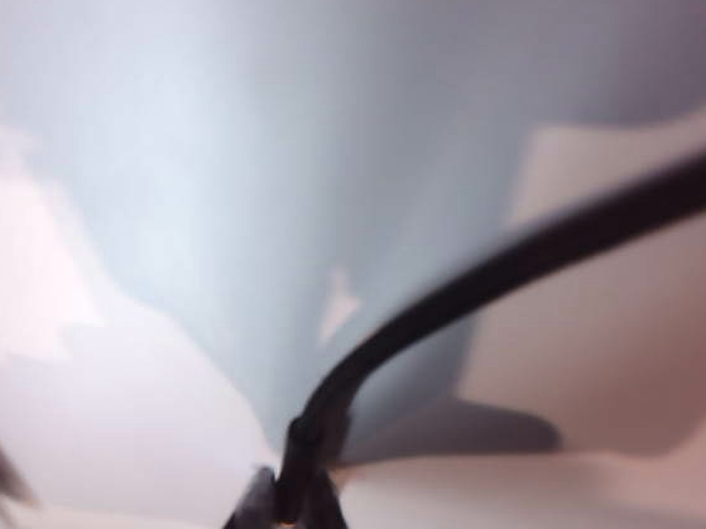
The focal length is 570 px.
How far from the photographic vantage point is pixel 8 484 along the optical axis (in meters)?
0.18

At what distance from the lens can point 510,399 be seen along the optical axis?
0.08 meters

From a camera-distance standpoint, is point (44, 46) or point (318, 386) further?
point (318, 386)

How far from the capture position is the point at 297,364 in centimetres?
8.6

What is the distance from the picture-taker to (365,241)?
0.06 meters

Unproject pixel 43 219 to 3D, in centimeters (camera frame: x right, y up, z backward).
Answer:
(-4.0, 0.6, -7.4)

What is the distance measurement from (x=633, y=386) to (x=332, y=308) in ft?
0.12

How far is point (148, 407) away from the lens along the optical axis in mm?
110

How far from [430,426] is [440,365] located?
1.7 centimetres

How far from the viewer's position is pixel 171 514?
157 mm

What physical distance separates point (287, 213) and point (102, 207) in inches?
0.96

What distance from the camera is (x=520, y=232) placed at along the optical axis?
2.27 inches

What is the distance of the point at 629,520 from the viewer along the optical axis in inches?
3.78

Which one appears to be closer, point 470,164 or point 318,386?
point 470,164

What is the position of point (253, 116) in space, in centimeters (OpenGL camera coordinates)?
(-0.9, 1.4, -5.4)

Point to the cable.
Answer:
(500,270)

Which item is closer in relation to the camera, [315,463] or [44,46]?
[44,46]

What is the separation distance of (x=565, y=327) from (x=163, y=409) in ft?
0.25
